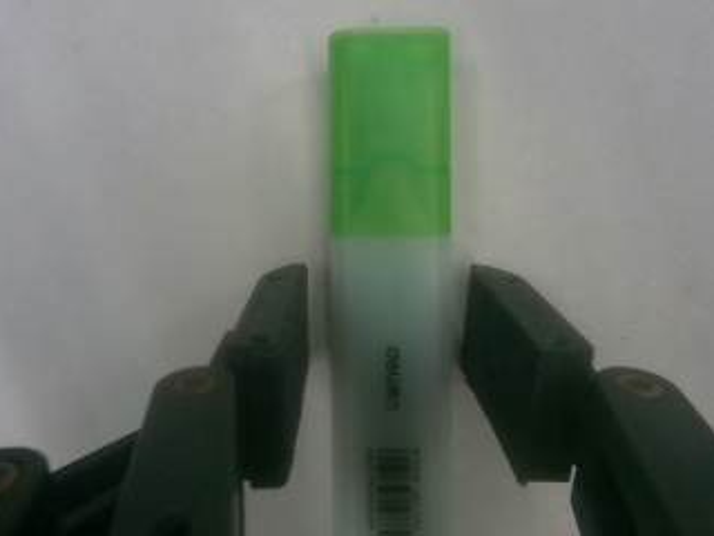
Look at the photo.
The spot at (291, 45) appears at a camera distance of 10.8 centimetres.
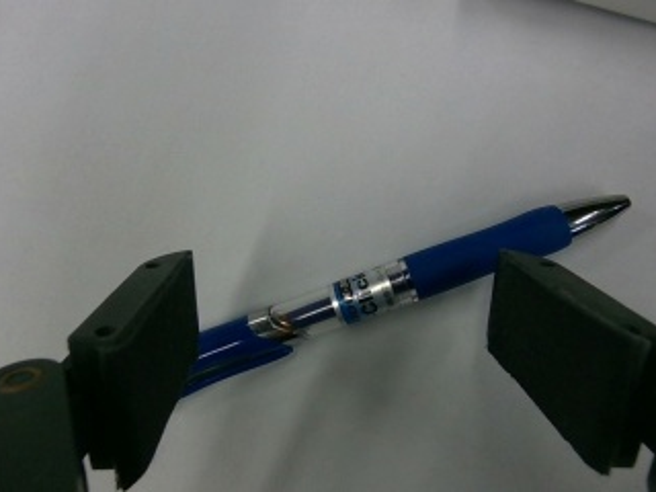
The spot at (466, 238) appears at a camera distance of 11.2 centimetres.
